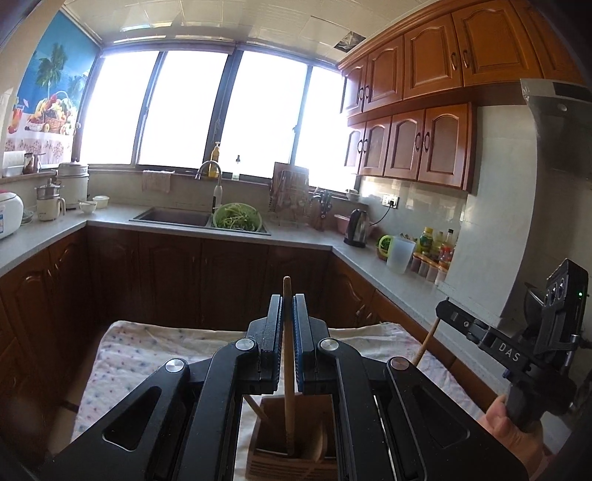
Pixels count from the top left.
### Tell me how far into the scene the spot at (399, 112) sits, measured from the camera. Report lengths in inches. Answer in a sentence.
Relative to the camera, the spot at (399, 112) sits at a depth of 42 inches.

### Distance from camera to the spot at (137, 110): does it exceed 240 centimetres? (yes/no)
No.

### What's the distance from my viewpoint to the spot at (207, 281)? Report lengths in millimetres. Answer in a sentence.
From the viewpoint of this photo, the spot at (207, 281) is 1178 millimetres away.

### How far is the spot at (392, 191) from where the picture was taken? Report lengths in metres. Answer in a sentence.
Relative to the camera, the spot at (392, 191) sits at a depth of 1.57 metres.

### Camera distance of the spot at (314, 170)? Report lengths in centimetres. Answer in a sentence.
The depth of the spot at (314, 170) is 189 centimetres.

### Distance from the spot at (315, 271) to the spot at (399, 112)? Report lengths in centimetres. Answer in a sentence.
Taking depth into account, the spot at (399, 112) and the spot at (315, 271) are 109 centimetres apart.

